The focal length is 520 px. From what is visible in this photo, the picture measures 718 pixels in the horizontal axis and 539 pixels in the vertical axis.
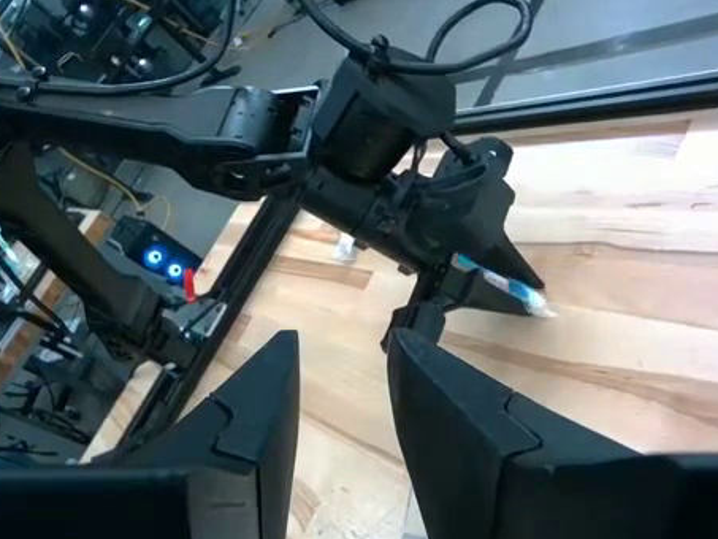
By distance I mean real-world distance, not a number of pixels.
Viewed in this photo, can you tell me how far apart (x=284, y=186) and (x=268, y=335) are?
317 mm

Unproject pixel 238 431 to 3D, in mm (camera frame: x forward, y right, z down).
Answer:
(63, -15, 20)

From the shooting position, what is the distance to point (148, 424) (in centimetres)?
63.6

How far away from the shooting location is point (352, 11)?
3.466 m

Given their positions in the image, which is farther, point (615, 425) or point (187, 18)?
point (187, 18)

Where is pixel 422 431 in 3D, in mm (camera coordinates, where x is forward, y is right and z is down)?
(86, 10, 27)

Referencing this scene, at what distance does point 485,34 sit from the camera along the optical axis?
7.598 feet

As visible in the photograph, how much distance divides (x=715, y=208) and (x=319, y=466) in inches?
14.52

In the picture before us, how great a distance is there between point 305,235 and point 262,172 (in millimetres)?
358

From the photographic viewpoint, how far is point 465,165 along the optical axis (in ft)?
1.167

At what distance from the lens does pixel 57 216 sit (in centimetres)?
47.5

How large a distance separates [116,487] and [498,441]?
47mm

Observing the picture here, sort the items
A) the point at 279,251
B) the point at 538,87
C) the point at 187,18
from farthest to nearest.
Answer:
the point at 187,18, the point at 538,87, the point at 279,251

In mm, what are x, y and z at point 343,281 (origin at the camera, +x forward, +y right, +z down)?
(592, -20, 14)

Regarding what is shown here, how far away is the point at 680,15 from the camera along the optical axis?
1.682 meters

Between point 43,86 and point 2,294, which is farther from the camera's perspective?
point 2,294

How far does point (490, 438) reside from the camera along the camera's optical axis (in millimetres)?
65

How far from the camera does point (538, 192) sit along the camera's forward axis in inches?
19.17

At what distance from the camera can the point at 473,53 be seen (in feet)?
7.536

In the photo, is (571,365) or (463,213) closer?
(463,213)

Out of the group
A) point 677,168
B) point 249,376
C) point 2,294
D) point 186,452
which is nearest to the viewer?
point 186,452

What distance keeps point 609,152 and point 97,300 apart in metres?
0.523

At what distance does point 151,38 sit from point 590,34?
3.845 meters
